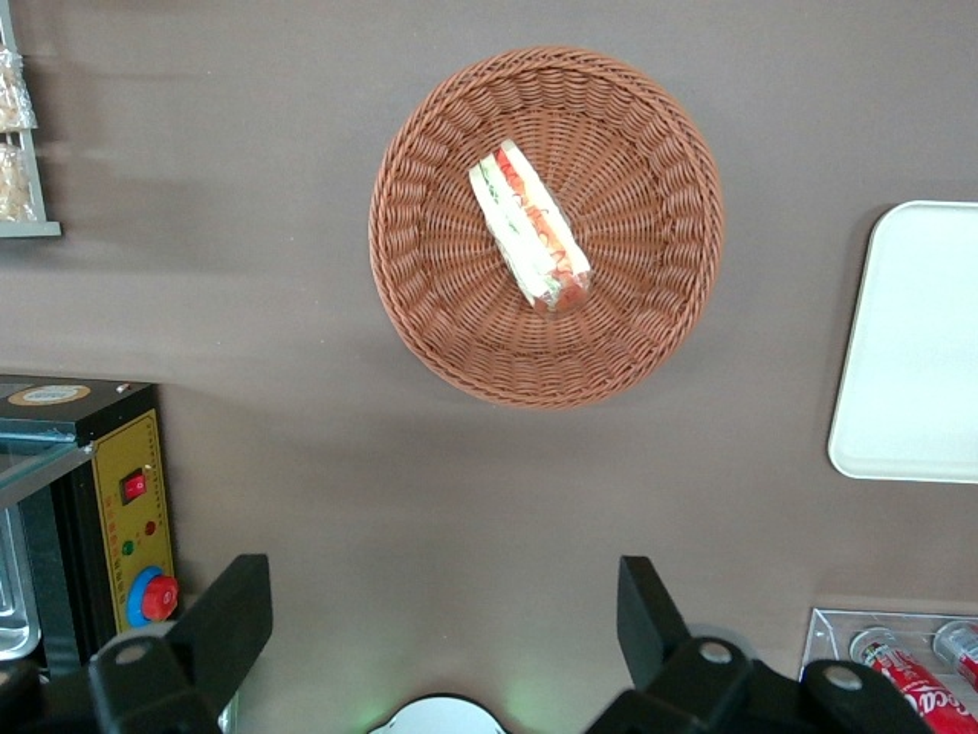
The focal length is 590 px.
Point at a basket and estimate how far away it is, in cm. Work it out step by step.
Position in the image: (619, 153)
Endpoints: (546, 48), (546, 407)
Size in the image = 407 - 48 = 359 px
Physical size ~ 28.9 cm
Depth = focal length * physical size / size in the image = 590 * 28.9 / 359 = 47.5 cm
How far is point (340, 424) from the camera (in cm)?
60.1
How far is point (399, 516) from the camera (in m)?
0.626
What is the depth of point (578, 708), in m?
0.684
